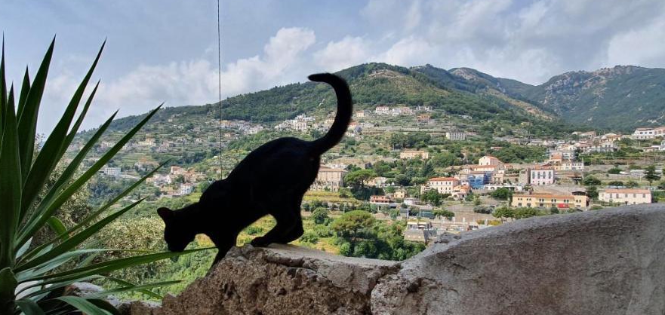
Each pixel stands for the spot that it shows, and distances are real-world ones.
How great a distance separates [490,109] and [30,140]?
3335 mm

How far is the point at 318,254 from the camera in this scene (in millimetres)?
1504

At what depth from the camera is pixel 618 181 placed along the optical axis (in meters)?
2.27

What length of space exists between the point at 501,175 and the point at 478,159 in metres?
0.30

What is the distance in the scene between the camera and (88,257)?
67.8 inches

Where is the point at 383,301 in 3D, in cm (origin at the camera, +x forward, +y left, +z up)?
(122, -13, -40)

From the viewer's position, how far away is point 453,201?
8.74 feet

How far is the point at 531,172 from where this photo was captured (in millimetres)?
2756

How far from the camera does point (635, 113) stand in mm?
3388

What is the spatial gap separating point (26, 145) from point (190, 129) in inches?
86.8

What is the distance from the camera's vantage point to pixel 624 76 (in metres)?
4.26

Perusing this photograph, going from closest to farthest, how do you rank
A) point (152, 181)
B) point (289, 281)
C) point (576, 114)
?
point (289, 281), point (152, 181), point (576, 114)

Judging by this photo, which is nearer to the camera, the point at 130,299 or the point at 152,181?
the point at 130,299

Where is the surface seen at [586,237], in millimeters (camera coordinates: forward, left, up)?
(1078, -574, -185)

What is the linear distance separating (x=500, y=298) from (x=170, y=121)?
3.44m

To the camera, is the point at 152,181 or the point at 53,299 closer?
the point at 53,299

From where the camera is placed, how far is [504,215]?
205 cm

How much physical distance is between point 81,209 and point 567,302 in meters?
5.23

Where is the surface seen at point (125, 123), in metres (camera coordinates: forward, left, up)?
(3.08, 1.51, 0.25)

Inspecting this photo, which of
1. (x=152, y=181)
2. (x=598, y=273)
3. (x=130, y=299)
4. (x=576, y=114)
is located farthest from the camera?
(x=576, y=114)

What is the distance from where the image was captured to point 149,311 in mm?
1566

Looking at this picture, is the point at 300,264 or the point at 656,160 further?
the point at 656,160

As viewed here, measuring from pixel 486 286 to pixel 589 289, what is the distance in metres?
0.21
